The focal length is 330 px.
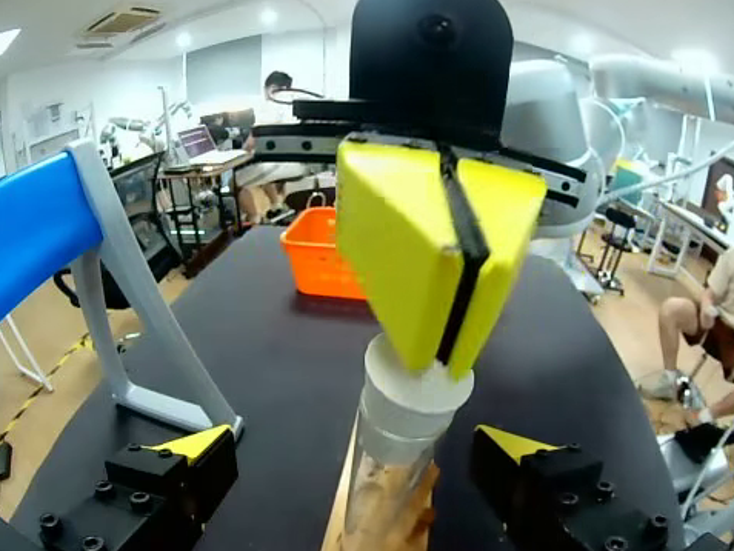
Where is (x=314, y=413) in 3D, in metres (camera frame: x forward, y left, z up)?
(0.294, 0.050, -0.133)

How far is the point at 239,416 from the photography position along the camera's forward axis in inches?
11.06

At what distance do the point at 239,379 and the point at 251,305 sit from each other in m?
0.143

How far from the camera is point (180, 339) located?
0.212 m

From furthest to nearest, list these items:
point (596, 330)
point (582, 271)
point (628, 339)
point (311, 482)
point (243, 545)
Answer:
1. point (582, 271)
2. point (628, 339)
3. point (596, 330)
4. point (311, 482)
5. point (243, 545)

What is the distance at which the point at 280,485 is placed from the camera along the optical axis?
22.3 cm

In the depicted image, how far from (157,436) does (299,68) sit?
5.531 meters

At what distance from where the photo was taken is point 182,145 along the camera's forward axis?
1.737 m

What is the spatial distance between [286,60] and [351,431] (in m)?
5.646

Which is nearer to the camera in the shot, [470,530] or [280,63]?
[470,530]

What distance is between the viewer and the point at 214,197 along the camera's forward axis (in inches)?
101.21

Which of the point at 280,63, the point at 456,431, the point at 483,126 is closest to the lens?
the point at 483,126

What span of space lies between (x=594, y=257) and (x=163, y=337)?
346.4 cm

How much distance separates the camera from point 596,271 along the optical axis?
7.474 ft

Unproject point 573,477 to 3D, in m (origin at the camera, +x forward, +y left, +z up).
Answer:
(0.053, -0.048, -0.044)

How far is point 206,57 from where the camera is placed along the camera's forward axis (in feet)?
14.623

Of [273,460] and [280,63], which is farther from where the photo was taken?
[280,63]

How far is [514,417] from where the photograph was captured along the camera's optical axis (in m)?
0.292

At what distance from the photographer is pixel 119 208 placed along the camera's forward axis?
0.165 m

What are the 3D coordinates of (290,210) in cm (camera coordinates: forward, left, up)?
(186.2, 44.6, 39.0)

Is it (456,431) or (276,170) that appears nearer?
(456,431)

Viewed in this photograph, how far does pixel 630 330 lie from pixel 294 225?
7.720ft

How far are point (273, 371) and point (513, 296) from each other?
1.272ft
